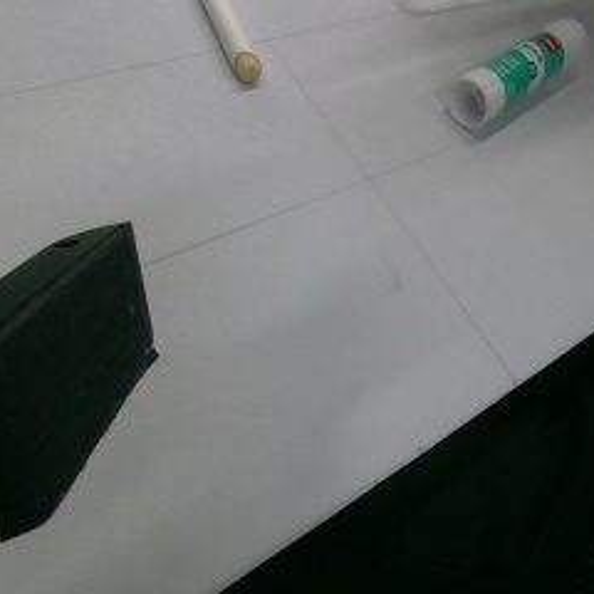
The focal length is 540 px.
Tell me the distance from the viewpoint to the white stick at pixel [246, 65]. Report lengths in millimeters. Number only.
237
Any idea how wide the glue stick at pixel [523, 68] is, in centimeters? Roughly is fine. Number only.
2
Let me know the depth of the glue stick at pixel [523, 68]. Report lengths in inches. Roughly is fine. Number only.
10
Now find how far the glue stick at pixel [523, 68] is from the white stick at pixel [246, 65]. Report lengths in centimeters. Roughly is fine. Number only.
13
